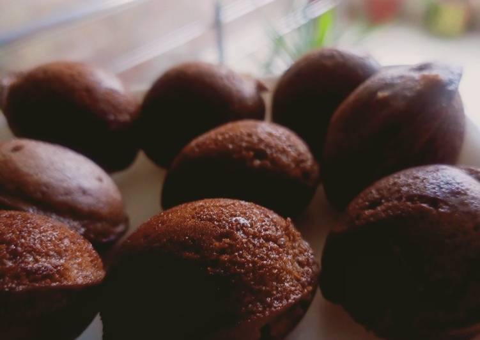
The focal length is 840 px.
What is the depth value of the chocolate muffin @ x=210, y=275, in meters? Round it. 0.20 m
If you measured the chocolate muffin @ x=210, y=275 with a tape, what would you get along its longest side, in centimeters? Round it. 5 cm
